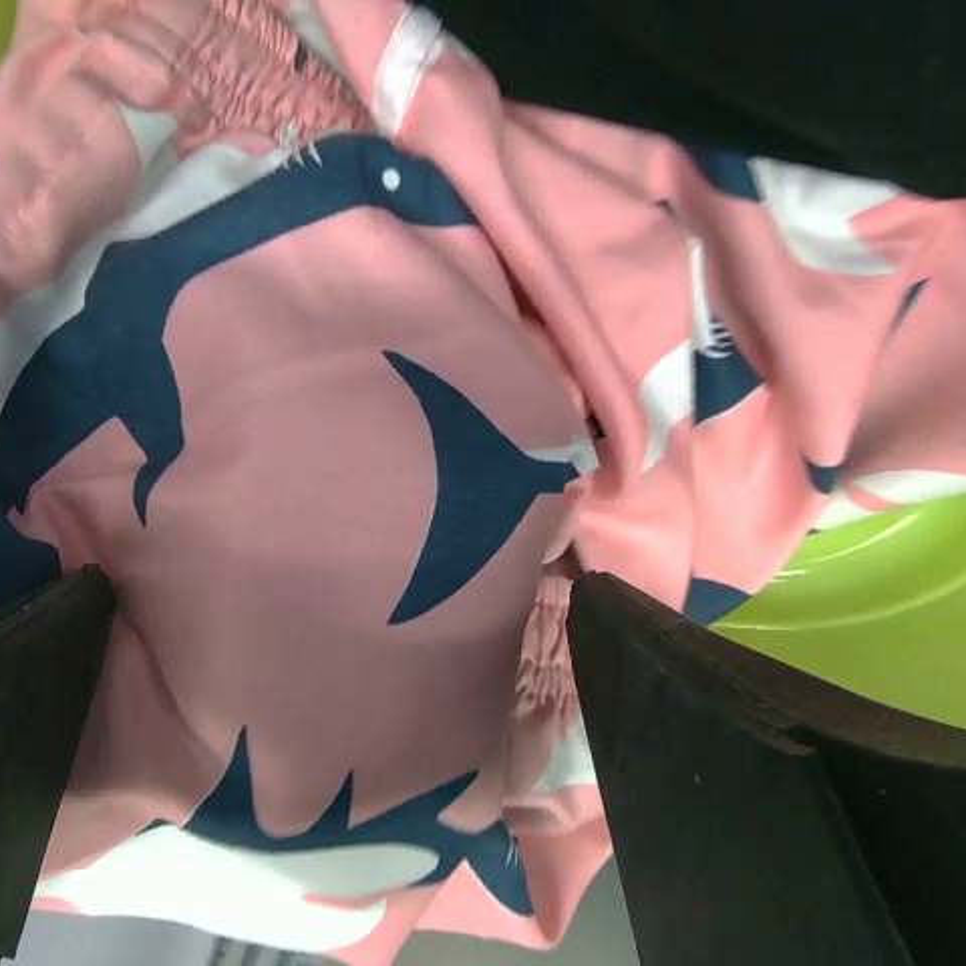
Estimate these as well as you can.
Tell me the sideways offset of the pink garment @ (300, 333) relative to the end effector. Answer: Left by 0.6 cm.
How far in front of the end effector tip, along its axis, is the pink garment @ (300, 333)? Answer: Roughly 2.5 cm.
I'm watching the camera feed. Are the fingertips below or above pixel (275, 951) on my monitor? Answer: Above.
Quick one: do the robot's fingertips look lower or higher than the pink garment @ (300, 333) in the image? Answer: Lower.
